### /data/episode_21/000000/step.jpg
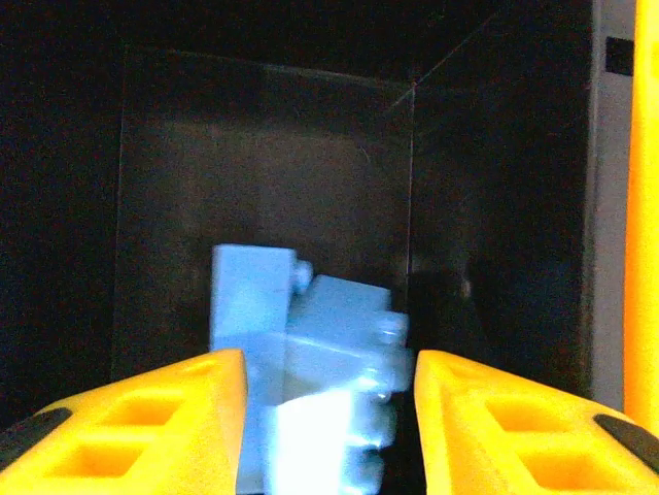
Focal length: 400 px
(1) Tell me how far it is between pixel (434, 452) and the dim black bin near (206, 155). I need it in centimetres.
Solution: As the crow flies, pixel (434, 452) to the dim black bin near (206, 155) is 10.6 centimeters.
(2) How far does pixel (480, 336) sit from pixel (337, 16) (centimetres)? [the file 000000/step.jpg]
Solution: A straight line from pixel (337, 16) to pixel (480, 336) would be 9.5 centimeters long.
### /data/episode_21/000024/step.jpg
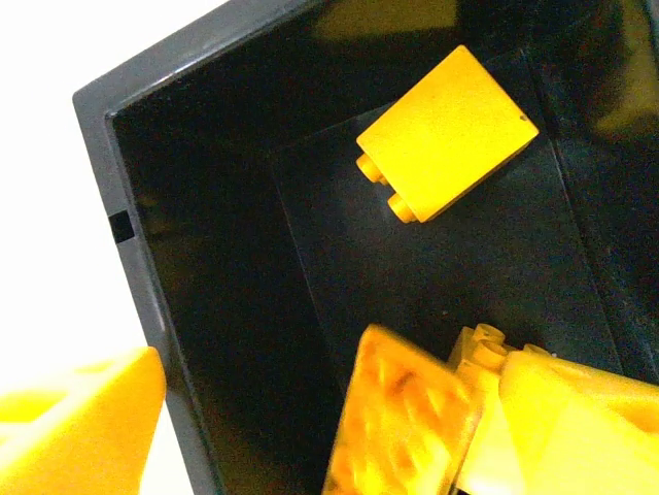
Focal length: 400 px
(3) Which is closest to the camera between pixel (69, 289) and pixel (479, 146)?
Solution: Between pixel (69, 289) and pixel (479, 146), the one that comes first in depth is pixel (479, 146).
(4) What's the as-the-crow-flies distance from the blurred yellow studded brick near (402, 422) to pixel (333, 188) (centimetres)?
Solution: The distance from the blurred yellow studded brick near (402, 422) to pixel (333, 188) is 8.5 centimeters.
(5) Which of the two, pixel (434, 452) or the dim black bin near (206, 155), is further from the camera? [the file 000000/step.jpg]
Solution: Comparing how far pixel (434, 452) and the dim black bin near (206, 155) are from the camera, the farther is the dim black bin near (206, 155).
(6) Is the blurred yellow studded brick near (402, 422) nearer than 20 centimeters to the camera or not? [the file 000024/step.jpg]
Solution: yes
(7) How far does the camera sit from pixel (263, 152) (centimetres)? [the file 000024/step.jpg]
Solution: The photo places pixel (263, 152) at a depth of 15.4 centimeters.
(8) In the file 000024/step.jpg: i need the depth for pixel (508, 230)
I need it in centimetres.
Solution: Pixel (508, 230) lies at roughly 13.6 centimeters from the camera.
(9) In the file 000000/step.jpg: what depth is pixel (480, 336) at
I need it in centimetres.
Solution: Pixel (480, 336) sits 10.7 centimeters from the camera.
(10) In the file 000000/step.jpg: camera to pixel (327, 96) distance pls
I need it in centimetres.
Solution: The distance from the camera to pixel (327, 96) is 13.9 centimeters.
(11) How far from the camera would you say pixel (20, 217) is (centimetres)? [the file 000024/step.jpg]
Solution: The camera depth at pixel (20, 217) is 22.3 centimeters.
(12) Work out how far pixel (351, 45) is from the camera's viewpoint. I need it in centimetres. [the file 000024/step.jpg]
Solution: Pixel (351, 45) is at a depth of 9.9 centimeters.
